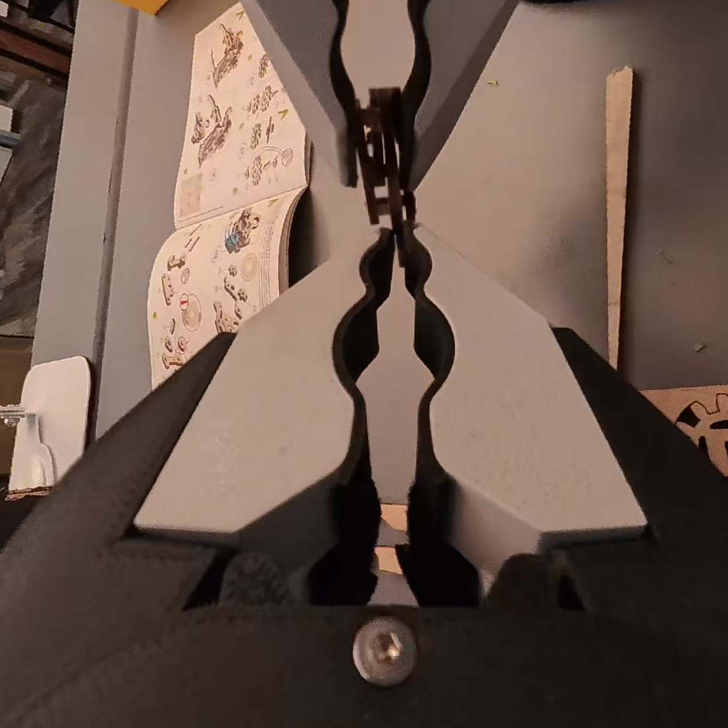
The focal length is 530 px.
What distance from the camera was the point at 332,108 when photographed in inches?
4.78

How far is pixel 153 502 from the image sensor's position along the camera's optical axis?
74mm

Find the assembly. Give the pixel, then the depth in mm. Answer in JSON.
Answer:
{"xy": [381, 148], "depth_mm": 134}

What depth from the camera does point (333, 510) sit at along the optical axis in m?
0.08

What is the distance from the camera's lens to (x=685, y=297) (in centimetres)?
15.0

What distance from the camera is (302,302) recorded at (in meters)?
0.10

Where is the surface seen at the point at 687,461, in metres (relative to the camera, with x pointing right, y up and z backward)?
(0.044, -0.012, -0.072)

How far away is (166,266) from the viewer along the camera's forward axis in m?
0.35

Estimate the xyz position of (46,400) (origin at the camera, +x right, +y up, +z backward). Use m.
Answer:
(-0.281, -0.024, -0.513)

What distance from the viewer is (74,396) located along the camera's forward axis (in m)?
0.47

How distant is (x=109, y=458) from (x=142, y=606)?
23 millimetres

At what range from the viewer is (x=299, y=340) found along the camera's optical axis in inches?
3.75
